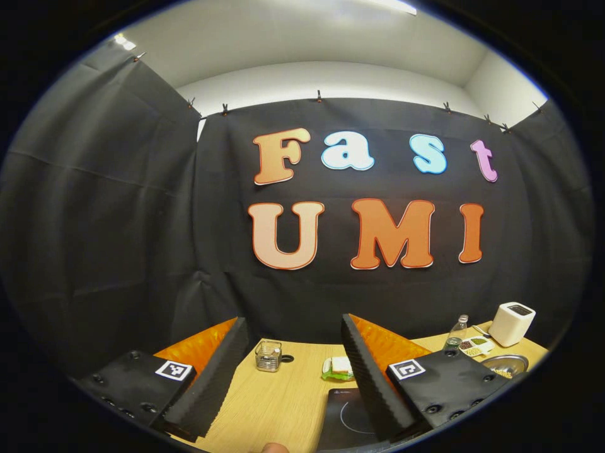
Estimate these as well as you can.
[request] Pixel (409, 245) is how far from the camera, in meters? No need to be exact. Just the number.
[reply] 0.72
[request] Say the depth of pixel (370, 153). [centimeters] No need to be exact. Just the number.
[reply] 79
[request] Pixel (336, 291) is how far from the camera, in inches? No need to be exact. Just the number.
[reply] 30
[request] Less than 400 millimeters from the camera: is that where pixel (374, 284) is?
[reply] No
